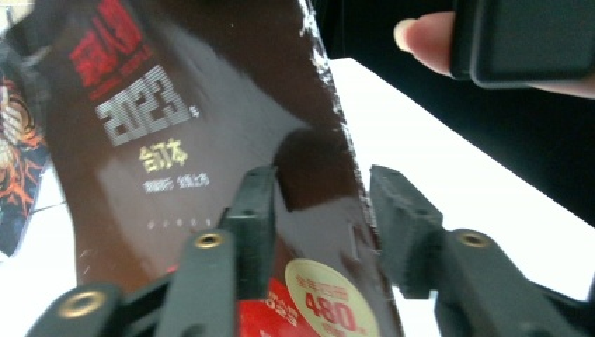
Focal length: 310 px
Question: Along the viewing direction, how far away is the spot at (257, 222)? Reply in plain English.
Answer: 0.073 meters, roughly.

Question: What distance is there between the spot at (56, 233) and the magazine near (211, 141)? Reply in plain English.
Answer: Best guess: 0.204 meters.

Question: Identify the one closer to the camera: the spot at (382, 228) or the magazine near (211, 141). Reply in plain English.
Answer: The spot at (382, 228).

